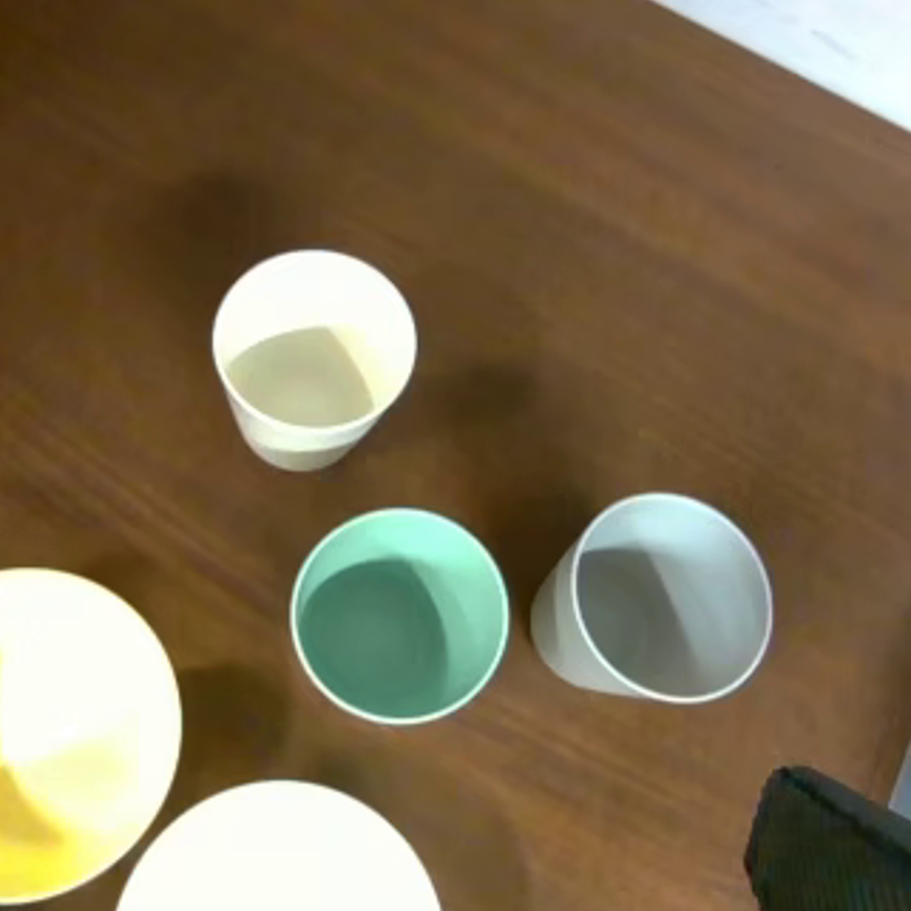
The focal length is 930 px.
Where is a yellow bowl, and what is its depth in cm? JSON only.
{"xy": [15, 744], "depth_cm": 38.2}
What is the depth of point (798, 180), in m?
0.497
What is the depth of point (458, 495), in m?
0.430
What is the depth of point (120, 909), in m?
0.337
